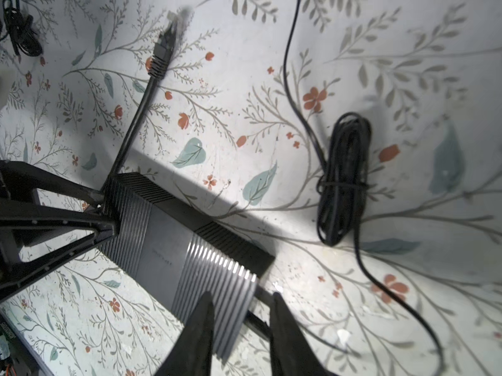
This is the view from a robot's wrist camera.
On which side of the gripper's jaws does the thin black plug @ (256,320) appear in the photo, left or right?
right
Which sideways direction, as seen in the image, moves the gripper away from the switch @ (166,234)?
right
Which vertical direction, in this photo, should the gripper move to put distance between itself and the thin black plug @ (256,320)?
up
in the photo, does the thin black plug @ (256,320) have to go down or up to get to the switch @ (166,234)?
up
